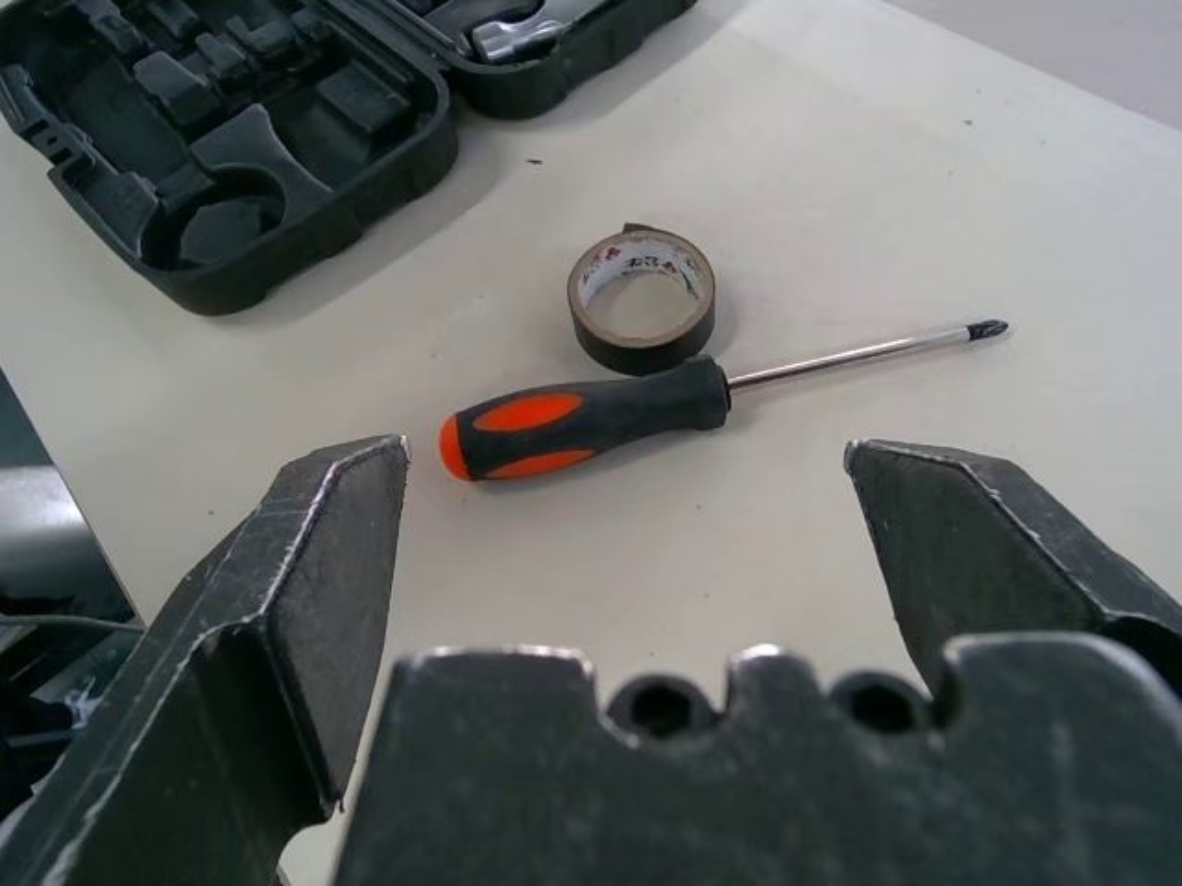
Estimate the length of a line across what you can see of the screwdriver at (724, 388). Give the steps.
Real size ≈ 18.7 cm
Edge pixels: (442, 452), (1006, 326)
Size in pixels = √((1006 − 442)² + (452 − 326)²) = 578 px
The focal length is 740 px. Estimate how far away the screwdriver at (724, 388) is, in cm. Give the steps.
Distance from the camera = focal length × real size ÷ size in pixels = 740 × 18.7 ÷ 578 = 23.9 cm
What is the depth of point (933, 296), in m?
0.253
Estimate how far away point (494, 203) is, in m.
0.305
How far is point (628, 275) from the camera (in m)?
0.271
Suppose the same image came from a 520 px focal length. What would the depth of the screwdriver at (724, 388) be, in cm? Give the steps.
Distance from the camera = focal length × real size ÷ size in pixels = 520 × 18.7 ÷ 578 = 16.8 cm
